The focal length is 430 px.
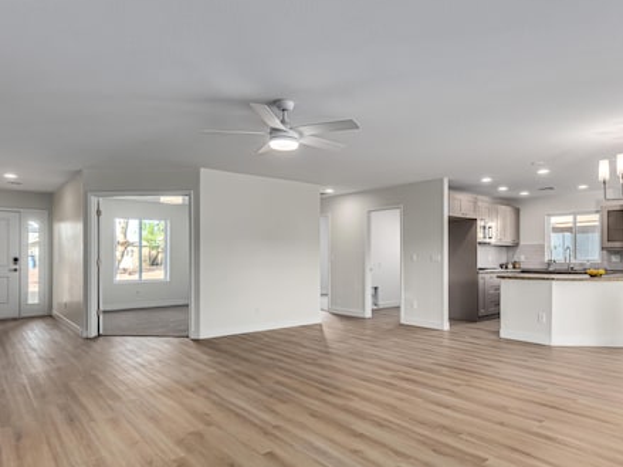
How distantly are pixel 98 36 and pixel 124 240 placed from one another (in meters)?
8.13

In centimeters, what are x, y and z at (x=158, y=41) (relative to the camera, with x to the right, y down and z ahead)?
(-91, -114, 264)

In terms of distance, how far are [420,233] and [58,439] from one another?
5.87m

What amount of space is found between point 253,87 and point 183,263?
8.04 metres

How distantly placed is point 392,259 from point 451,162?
4.92 m

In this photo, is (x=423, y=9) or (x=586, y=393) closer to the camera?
(x=423, y=9)

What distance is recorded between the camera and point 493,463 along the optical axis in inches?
95.8

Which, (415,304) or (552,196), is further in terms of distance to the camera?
(552,196)

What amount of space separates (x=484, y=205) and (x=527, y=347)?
3.53m

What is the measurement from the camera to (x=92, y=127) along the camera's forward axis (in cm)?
438

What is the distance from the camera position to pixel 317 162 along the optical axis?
589cm

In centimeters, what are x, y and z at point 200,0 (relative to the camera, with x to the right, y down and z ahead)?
(-55, -117, 223)

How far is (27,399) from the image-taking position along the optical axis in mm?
3746

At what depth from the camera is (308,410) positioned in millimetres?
3366

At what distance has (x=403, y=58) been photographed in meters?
2.78

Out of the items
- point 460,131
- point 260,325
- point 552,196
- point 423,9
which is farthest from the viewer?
point 552,196

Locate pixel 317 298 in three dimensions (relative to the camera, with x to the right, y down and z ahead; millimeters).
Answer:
(114, 1186, 7708)

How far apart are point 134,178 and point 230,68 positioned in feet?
13.4

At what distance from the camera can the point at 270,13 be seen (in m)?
2.31

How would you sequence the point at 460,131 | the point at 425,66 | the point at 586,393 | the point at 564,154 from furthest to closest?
1. the point at 564,154
2. the point at 460,131
3. the point at 586,393
4. the point at 425,66

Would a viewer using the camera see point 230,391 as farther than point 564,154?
No

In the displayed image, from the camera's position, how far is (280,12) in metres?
2.30

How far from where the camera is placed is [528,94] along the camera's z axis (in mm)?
3325
